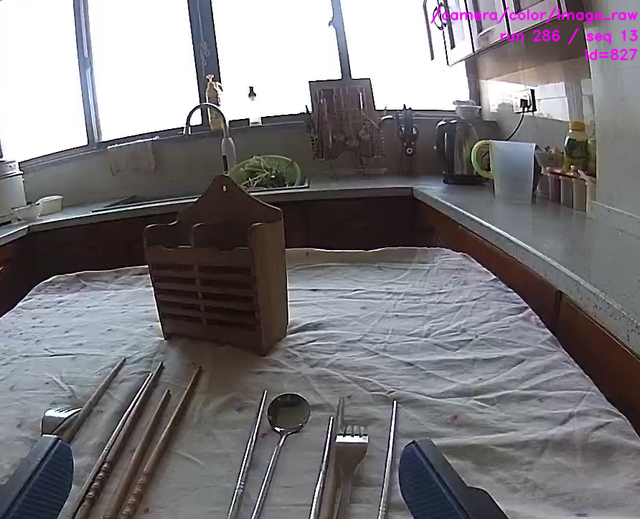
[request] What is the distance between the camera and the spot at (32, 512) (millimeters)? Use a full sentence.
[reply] The spot at (32, 512) sits 67 millimeters from the camera.
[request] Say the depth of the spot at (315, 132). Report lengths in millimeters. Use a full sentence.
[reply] From the viewpoint of this photo, the spot at (315, 132) is 1770 millimeters away.
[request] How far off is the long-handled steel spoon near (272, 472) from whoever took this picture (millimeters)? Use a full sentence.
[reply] The range from the camera to the long-handled steel spoon near (272, 472) is 282 millimeters.
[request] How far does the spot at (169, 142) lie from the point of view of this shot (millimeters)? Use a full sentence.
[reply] The camera depth at the spot at (169, 142) is 1927 millimeters.
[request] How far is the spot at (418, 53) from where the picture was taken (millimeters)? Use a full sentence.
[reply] The spot at (418, 53) has a depth from the camera of 2029 millimeters.
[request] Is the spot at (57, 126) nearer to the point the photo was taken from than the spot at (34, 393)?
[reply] No.
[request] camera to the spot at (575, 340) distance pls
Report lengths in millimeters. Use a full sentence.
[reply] The z-distance from the camera to the spot at (575, 340) is 512 millimeters.
